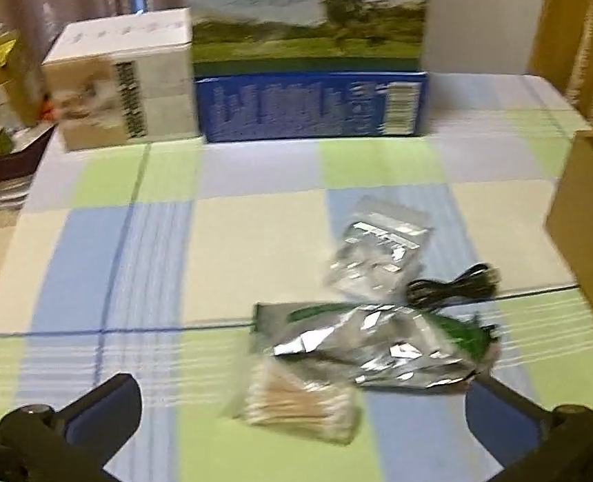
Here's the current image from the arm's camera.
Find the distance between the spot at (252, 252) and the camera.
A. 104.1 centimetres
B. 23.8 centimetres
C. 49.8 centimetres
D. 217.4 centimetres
C
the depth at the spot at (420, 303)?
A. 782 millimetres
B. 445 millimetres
B
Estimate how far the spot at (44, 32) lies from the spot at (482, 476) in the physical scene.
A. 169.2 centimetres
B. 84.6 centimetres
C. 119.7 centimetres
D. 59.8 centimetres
A
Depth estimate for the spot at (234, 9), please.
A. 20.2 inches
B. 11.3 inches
A
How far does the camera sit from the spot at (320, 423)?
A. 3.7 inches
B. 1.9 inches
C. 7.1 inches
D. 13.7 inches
D
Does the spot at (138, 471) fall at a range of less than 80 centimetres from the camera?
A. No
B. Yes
B
